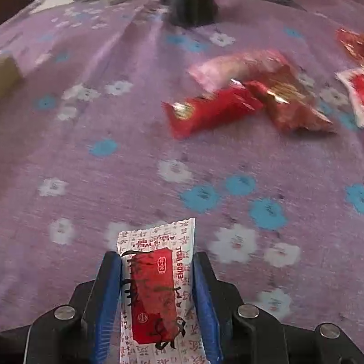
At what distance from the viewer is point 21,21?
45.8 cm

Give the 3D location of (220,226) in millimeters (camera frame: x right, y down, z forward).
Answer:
(22, 25, 157)

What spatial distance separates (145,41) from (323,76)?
0.644ft

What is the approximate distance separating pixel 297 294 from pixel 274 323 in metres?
0.067

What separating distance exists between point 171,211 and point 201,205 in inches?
0.71

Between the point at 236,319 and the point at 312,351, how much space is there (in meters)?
0.026

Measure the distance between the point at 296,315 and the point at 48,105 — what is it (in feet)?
0.879

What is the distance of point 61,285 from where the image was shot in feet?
0.467

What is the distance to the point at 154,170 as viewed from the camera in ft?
0.608

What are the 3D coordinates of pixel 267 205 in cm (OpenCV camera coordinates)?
(5.2, 1.3, 16.2)

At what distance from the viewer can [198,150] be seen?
0.626 ft

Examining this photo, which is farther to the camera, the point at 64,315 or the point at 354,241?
the point at 354,241

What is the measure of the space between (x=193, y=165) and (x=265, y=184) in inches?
1.90

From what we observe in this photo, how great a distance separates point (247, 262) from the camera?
143 millimetres

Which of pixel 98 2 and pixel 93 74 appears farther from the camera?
pixel 98 2

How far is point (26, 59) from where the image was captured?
320 millimetres

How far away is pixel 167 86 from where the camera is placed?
0.237 metres

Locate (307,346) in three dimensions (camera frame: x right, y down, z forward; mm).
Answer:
(39, 48, 67)

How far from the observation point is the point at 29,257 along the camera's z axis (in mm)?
154

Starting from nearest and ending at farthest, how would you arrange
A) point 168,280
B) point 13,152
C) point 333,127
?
point 168,280 < point 333,127 < point 13,152

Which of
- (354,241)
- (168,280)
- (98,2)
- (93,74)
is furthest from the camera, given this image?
(98,2)

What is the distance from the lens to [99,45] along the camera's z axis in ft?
0.991
